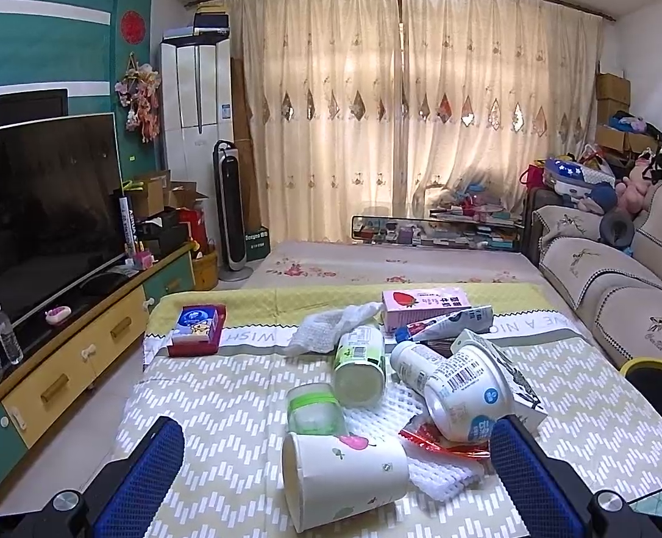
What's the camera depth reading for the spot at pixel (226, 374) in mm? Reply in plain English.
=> It's 441 mm away.
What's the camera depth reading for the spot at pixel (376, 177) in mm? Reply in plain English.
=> The depth is 3048 mm.
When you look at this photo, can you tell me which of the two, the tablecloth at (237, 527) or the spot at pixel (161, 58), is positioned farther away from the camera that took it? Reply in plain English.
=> It would be the spot at pixel (161, 58).
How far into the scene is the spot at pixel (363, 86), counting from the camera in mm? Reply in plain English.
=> About 2755 mm.
